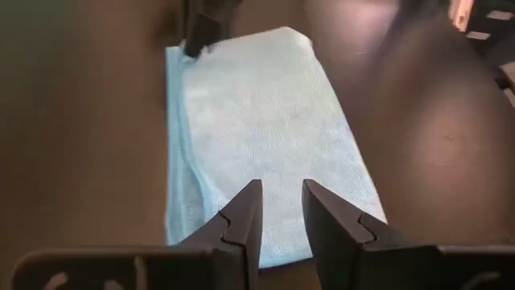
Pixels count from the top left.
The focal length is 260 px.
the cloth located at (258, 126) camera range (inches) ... 9
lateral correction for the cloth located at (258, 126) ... left
